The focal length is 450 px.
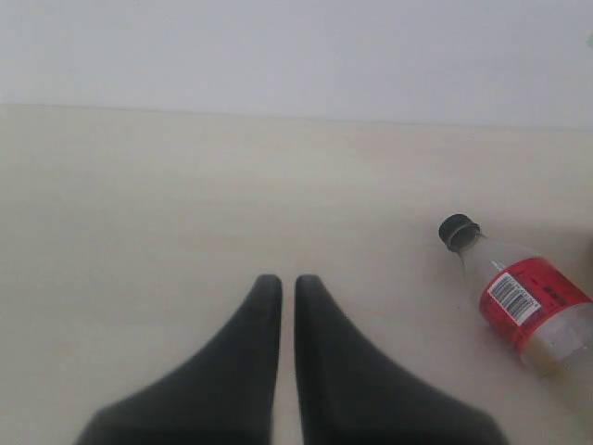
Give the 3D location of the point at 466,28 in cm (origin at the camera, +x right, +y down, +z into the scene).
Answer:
(21.9, -22.1, 58.7)

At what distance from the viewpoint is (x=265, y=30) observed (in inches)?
23.86

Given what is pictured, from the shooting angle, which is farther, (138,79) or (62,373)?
(138,79)

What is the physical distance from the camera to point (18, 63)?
2.181 ft

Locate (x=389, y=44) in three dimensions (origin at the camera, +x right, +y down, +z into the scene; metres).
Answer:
(0.125, -0.208, 0.605)

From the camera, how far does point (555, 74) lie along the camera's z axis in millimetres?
615

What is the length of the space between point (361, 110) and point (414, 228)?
0.258m

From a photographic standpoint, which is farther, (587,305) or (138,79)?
(138,79)

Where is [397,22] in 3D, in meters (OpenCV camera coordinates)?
(0.131, -0.229, 0.588)

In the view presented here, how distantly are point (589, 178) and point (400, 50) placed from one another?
281mm

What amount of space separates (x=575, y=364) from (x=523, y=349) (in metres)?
0.031

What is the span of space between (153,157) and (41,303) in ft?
0.822

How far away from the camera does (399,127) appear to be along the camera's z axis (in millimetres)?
666

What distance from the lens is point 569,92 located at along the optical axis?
0.628 meters

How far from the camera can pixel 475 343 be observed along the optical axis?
1.146 feet

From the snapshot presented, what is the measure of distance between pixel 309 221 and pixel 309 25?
0.280m

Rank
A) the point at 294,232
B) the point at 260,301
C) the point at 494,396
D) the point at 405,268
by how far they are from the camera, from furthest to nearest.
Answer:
the point at 294,232 > the point at 405,268 > the point at 494,396 > the point at 260,301

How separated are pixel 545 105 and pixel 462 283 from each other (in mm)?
375

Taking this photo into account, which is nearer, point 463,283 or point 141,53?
point 463,283

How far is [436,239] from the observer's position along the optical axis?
45.3 centimetres

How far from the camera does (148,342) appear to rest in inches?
13.61

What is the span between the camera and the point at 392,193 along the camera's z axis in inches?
20.53

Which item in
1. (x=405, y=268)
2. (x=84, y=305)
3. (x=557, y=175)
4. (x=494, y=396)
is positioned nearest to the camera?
(x=494, y=396)
